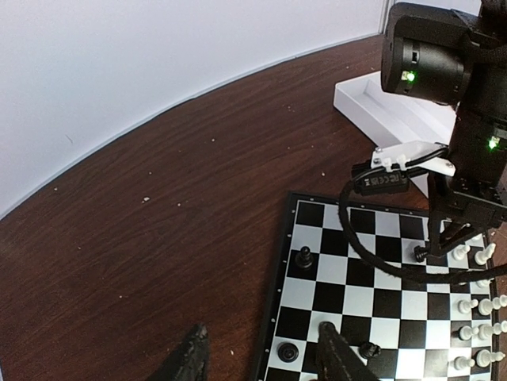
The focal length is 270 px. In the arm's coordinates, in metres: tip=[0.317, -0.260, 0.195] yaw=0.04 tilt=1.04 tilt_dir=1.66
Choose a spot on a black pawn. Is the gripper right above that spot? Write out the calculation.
Black pawn: pixel (303, 257)
Going straight down, the gripper lands at: (277, 353)
Offset right in the picture ≈ 0.029 m
Offset up in the picture ≈ 0.096 m
Picture right, in the arm's axes = (cos(yaw), sin(yaw)) = (cos(0.04), sin(0.04)) = (0.999, 0.040)
Picture up, in the arm's axes = (-sin(yaw), cos(yaw)) = (-0.040, 0.999)
Move = offset right · picture right + offset up · picture up = 0.029 · (0.999, 0.040) + 0.096 · (-0.040, 0.999) = (0.025, 0.097) m
New position = tip + move = (0.317, -0.260) + (0.025, 0.097) = (0.342, -0.163) m
Distance to move = √(0.025² + 0.097²) = 0.100 m
Lined up (within 0.02 m)? 0.100 ≥ 0.02, so no
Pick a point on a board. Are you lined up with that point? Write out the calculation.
Board: pixel (414, 321)
Going straight down, the gripper lands at: (277, 353)
Offset right in the picture ≈ 0.145 m
Offset up in the picture ≈ 0.018 m
Picture right, in the arm's axes = (cos(yaw), sin(yaw)) = (cos(0.04), sin(0.04)) = (0.999, 0.040)
Picture up, in the arm's axes = (-sin(yaw), cos(yaw)) = (-0.040, 0.999)
Move = offset right · picture right + offset up · picture up = 0.145 · (0.999, 0.040) + 0.018 · (-0.040, 0.999) = (0.144, 0.024) m
New position = tip + move = (0.317, -0.260) + (0.144, 0.024) = (0.461, -0.236) m
Distance to move = √(0.144² + 0.024²) = 0.146 m
Lined up (within 0.02 m)? 0.146 ≥ 0.02, so no
